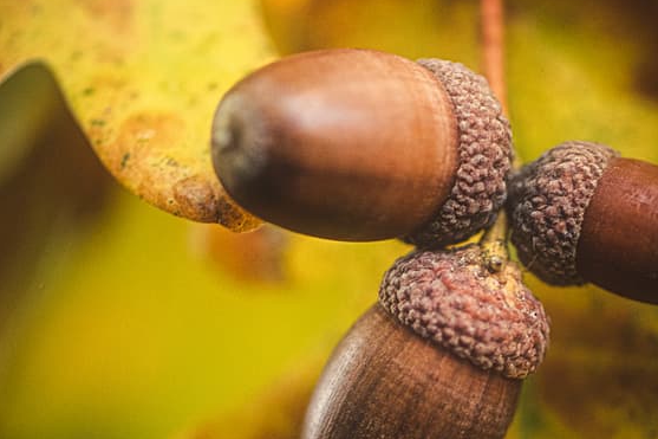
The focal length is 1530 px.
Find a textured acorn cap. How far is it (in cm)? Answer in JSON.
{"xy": [471, 157], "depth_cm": 13.7}
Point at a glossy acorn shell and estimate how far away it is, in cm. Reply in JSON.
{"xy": [365, 148], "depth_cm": 12.6}
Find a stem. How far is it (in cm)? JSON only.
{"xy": [493, 45], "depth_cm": 15.7}
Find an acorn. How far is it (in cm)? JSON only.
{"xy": [416, 398], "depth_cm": 13.5}
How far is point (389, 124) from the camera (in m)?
0.128
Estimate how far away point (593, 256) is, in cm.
13.7
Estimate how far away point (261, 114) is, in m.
0.124
